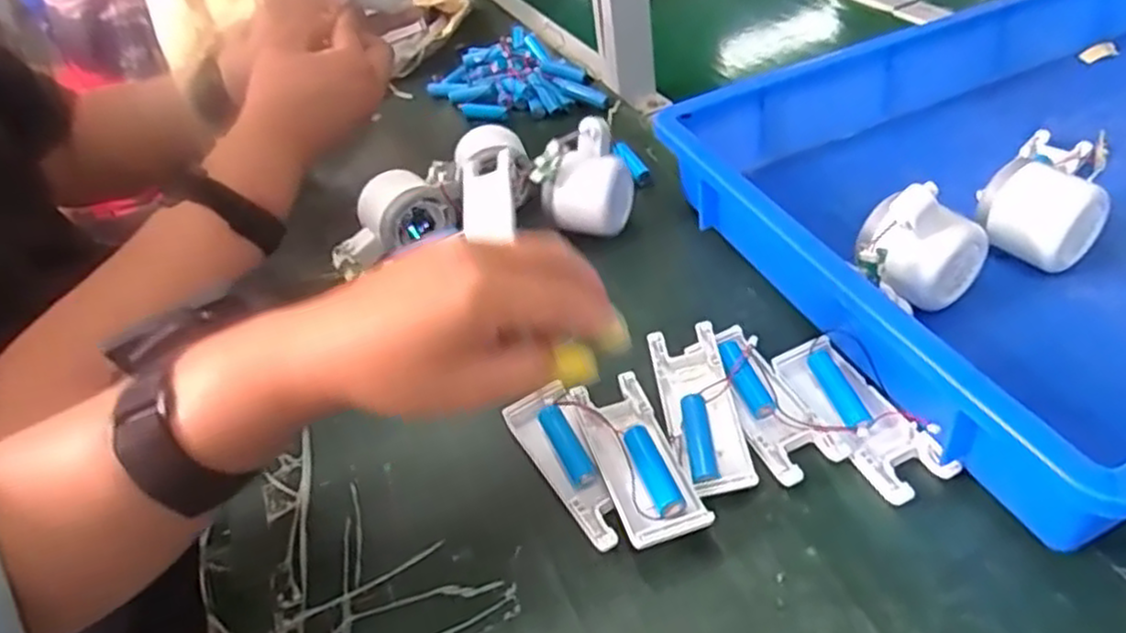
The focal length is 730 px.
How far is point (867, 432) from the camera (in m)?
0.391
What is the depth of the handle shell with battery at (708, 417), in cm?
40.6
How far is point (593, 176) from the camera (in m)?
0.514
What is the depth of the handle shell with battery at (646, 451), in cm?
38.2
